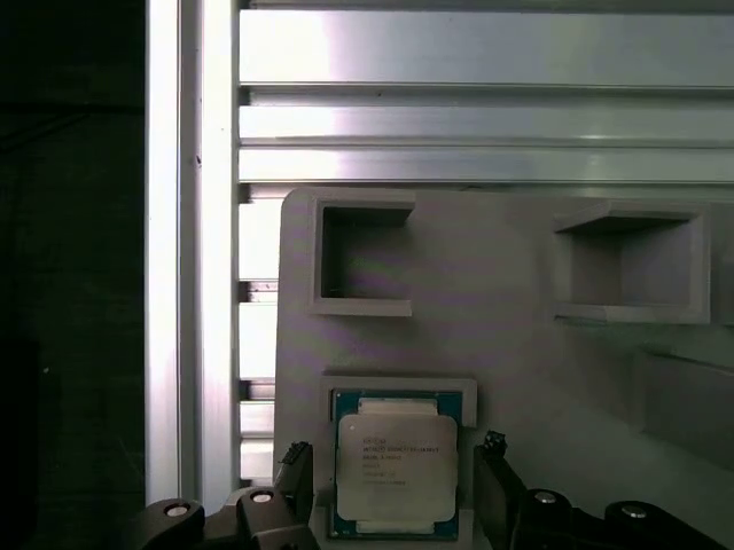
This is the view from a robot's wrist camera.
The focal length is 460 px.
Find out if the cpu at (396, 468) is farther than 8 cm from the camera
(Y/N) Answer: Y
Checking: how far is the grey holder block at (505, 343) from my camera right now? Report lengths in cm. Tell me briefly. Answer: Close to 17.9 cm.
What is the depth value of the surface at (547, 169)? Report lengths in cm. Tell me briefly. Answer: About 18.7 cm.
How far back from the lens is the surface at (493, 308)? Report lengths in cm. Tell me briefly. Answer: Approximately 17.9 cm.
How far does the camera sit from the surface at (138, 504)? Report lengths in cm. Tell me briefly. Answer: Roughly 100.3 cm.
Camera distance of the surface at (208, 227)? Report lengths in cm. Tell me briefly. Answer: Roughly 18.4 cm.
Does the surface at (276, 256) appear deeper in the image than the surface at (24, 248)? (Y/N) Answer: N
